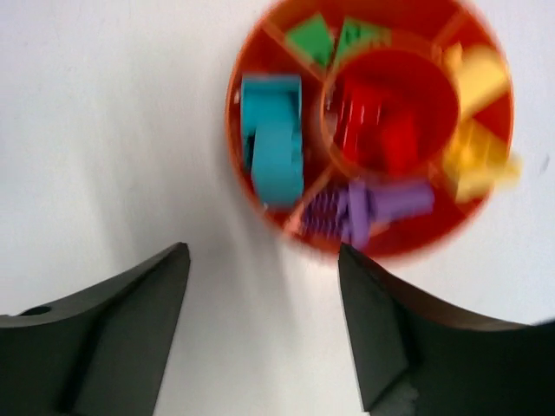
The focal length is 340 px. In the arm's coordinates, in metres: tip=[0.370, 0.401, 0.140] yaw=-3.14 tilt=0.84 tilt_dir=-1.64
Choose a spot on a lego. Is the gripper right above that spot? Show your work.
Lego: pixel (310, 38)
Going straight down, the gripper lands at: (256, 226)
Offset right in the image ~ 0.028 m
Offset up in the image ~ 0.114 m
Image right, in the arm's axes = (cos(yaw), sin(yaw)) = (cos(-3.14), sin(-3.14)) = (-1.000, -0.002)
Image up, in the arm's axes = (-sin(yaw), cos(yaw)) = (0.002, -1.000)
Move = offset right * image right + offset up * image up = 0.028 * (-1.000, -0.002) + 0.114 * (0.002, -1.000) = (-0.028, -0.114) m
New position = tip + move = (0.370, 0.401) + (-0.028, -0.114) = (0.342, 0.287) m
Length of the move = sqrt((-0.028)**2 + (-0.114)**2) = 0.117 m
Lined up (within 0.02 m)? 0.117 >= 0.02, so no
